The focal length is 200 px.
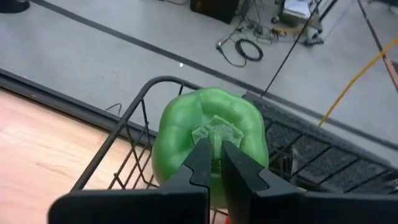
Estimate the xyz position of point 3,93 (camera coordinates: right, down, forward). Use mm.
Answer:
(-248, -24, 251)

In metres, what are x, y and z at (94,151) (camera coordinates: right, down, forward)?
(-0.126, 0.045, 0.240)

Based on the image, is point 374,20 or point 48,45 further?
point 374,20

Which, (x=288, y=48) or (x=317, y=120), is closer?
(x=317, y=120)

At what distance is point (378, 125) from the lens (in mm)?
1853

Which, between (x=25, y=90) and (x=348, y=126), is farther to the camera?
(x=348, y=126)

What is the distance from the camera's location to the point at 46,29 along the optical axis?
1.481 m

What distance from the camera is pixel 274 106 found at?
2.482ft

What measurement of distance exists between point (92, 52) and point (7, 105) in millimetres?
1399

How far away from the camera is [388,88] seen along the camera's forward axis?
7.422 ft

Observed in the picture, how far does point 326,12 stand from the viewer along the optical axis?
2348 mm

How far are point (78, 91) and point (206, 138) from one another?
137.9 cm

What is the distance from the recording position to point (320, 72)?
2.075m

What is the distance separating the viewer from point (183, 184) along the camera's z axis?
0.060 metres

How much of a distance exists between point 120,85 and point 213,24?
121.3 centimetres

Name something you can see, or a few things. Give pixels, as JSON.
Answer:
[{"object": "green pepper", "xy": [212, 134]}]

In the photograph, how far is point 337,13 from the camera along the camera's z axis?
308.9cm

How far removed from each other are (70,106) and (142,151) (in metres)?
0.106
